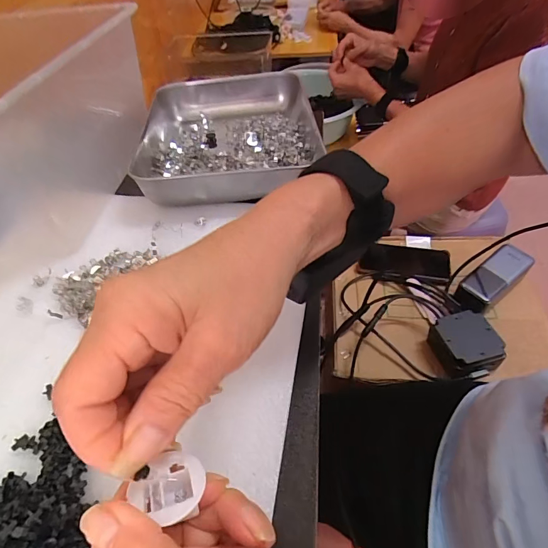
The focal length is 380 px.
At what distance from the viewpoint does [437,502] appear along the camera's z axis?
1.119 ft

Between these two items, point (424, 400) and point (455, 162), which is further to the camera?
point (424, 400)

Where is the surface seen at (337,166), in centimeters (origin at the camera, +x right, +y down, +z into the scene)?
(3.5, -5.9, 20.7)

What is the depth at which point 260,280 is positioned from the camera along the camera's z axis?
0.541ft

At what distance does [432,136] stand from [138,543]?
249 millimetres

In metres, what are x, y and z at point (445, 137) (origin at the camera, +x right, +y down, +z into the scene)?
(0.105, -0.083, 0.231)

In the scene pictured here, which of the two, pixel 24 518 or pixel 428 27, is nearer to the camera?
pixel 24 518

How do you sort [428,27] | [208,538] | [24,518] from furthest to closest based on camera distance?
[428,27] → [24,518] → [208,538]

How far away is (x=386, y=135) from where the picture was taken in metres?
0.230

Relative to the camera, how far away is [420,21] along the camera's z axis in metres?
1.365

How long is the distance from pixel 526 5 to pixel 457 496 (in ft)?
2.298

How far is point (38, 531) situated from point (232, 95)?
0.521m

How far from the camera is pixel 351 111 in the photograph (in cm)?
87.6

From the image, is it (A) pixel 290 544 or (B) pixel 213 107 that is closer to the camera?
(A) pixel 290 544

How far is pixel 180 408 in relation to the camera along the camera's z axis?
0.499ft

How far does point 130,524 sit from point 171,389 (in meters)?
0.052

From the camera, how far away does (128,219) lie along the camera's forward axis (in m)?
0.402

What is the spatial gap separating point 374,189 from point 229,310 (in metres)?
0.102

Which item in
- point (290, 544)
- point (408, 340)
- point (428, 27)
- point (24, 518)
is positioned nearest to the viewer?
point (24, 518)

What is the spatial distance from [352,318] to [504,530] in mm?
350

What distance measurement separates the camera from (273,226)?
0.589ft

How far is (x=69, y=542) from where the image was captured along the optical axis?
0.670 ft

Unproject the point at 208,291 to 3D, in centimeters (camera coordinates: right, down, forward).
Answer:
(-2.7, 0.7, 15.3)
